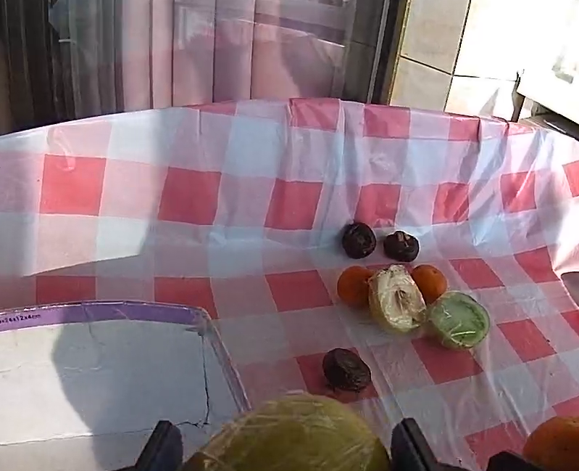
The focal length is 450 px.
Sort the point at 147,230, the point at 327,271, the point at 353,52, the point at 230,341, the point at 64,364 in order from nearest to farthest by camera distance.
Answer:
1. the point at 64,364
2. the point at 230,341
3. the point at 147,230
4. the point at 327,271
5. the point at 353,52

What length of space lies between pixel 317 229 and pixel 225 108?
0.555 ft

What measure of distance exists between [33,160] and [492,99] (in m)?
0.678

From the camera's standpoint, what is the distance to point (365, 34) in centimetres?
65.4

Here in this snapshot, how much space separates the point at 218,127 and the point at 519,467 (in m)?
0.347

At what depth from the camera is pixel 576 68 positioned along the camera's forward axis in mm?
655

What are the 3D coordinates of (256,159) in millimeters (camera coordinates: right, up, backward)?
(-30, 72, -417)

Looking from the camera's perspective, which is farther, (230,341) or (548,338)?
(548,338)

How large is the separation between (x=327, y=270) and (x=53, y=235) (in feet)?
0.892

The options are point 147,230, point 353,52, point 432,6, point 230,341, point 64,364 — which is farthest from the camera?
point 353,52

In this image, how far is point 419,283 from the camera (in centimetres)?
42.7

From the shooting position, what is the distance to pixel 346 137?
17.53 inches

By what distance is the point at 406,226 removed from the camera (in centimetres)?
52.6

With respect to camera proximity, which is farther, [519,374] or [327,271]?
[327,271]

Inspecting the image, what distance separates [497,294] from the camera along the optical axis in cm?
46.9

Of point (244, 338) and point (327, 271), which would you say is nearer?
point (244, 338)

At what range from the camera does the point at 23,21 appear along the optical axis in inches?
12.36

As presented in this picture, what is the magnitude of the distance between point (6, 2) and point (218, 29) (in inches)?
14.19

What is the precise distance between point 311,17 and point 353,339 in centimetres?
51.7

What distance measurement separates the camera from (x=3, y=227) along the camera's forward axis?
0.328m

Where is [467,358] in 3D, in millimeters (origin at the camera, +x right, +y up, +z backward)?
(166, -109, -381)

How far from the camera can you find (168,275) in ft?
1.345

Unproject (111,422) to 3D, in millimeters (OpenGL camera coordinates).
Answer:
(-125, -125, -272)
